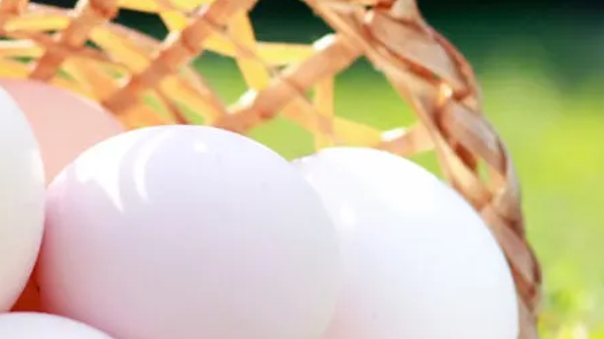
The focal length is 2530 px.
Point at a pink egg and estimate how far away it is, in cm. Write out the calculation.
Position in the image: (192, 256)
Endpoints: (49, 187), (328, 322)
Span in the image = √((328 − 49)² + (322 − 187)²) = 310 px
Physical span ≈ 5.3 cm
Depth = focal length × physical span / span in the image = 2530 × 5.3 / 310 = 43.3 cm
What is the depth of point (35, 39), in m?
0.508
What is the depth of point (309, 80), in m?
0.513
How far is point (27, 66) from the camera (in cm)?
51.6
